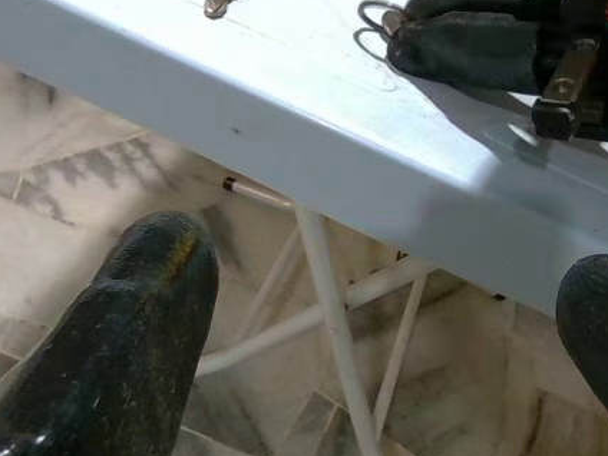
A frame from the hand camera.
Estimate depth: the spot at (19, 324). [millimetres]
878 mm
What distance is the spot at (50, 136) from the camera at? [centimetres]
108.6 cm
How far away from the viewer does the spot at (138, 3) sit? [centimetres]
21.8 cm
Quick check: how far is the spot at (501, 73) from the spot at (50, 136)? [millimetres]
1034 mm
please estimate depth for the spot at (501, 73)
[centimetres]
20.0 cm
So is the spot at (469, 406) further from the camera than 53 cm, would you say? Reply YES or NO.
YES
